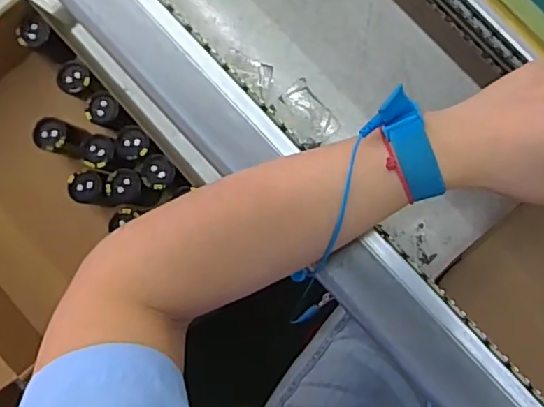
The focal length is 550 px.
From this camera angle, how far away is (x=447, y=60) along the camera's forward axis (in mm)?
449

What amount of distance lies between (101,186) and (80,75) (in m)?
0.12

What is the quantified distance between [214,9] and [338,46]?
0.375 ft

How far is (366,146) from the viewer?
29.9 centimetres

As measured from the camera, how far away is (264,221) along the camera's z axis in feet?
1.00

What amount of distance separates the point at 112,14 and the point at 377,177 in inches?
8.55

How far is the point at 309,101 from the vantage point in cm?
47.4

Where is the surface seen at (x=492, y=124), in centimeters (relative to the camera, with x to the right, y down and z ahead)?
(12.2, -4.4, 28.8)

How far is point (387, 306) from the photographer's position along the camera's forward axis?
0.33 meters

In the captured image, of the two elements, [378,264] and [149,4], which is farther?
[149,4]

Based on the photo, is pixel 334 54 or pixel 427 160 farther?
pixel 334 54

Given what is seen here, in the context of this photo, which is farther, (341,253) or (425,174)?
(341,253)

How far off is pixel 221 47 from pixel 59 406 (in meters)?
0.33

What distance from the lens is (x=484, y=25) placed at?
0.35m

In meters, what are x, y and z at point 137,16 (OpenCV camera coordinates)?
(-0.084, -0.123, 0.387)

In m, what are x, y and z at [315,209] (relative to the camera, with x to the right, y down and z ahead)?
(0.025, 0.003, 0.301)

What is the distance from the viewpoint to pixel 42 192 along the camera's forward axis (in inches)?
26.56

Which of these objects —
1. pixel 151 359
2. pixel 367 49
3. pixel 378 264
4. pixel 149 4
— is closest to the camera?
pixel 151 359

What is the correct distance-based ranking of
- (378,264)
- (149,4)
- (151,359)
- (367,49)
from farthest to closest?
(367,49) → (149,4) → (378,264) → (151,359)

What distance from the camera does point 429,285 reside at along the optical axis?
0.34 meters

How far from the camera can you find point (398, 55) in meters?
0.46

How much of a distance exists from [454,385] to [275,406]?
24.1 cm

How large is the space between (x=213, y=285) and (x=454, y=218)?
0.721ft
